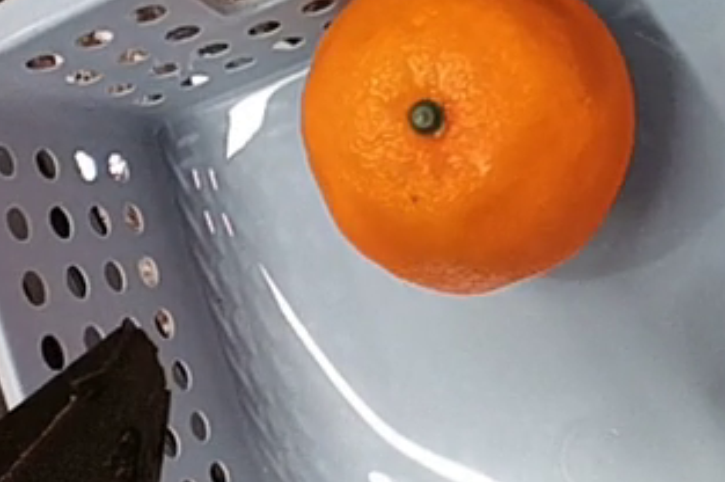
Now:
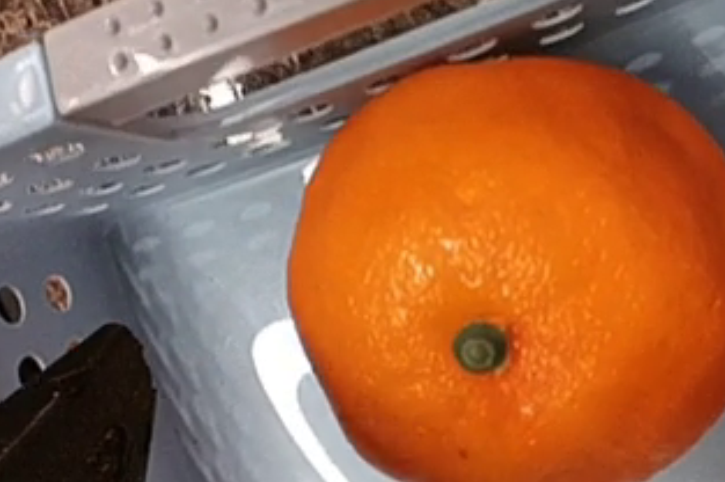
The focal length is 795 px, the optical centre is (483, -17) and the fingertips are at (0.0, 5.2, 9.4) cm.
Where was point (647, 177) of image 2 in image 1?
[537, 14]
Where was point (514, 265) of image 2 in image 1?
[447, 61]
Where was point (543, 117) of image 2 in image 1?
out of view
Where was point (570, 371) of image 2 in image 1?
[483, 133]
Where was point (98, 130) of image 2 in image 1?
out of view
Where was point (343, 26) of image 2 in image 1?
out of view
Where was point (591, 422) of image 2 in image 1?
[498, 172]
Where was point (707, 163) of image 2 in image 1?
[589, 23]
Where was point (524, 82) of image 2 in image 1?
out of view
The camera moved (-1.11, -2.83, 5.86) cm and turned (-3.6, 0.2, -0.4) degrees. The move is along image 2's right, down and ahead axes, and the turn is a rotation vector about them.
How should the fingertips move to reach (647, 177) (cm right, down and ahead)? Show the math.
In image 1: (537, 14)
Lens distortion: small
Corrected for the turn = (537, 14) rotated by (3.6, -0.2, 0.4) degrees = (534, -36)
Parallax in y = -36 - 177 = -213 px
Pixels from centre = -36 - (-17) = -19 px
Depth = (focal length * move down - pixels from centre * move ahead) / parallax = (795 * (-2.83) - (-19) * 5.86) / (-213) = (-2249.85 - (-111.34)) / (-213) = -2138.51 / (-213) = 10.0 cm
Right of the camera = (x - centre x) * depth / focal length = (647 - 483) * 10.0 / 795 = 2.1 cm
Down from the camera = (y - centre y) * depth / focal length = (177 - (-17)) * 10.0 / 795 = 2.4 cm
Offset = (right, down, depth) - fingertips = (2.1, 2.4, 10.0) - (0.0, 5.2, 9.4) = (2.1, -2.8, 0.6) cm
If I closed now, would that point be between the fingertips? no
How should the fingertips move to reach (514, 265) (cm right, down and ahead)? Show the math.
In image 1: (447, 61)
Lens distortion: small
Corrected for the turn = (447, 61) rotated by (3.6, -0.2, 0.4) degrees = (444, 11)
Parallax in y = 11 - 265 = -254 px
Pixels from centre = 11 - (-17) = 28 px
Depth = (focal length * move down - pixels from centre * move ahead) / parallax = (795 * (-2.83) - 28 * 5.86) / (-254) = (-2249.85 - 164.08) / (-254) = -2413.93 / (-254) = 9.5 cm
Right of the camera = (x - centre x) * depth / focal length = (514 - 483) * 9.5 / 795 = 0.4 cm
Down from the camera = (y - centre y) * depth / focal length = (265 - (-17)) * 9.5 / 795 = 3.4 cm
Offset = (right, down, depth) - fingertips = (0.4, 3.4, 9.5) - (0.0, 5.2, 9.4) = (0.4, -1.8, 0.1) cm
If I closed now, would that point be between the fingertips? maybe
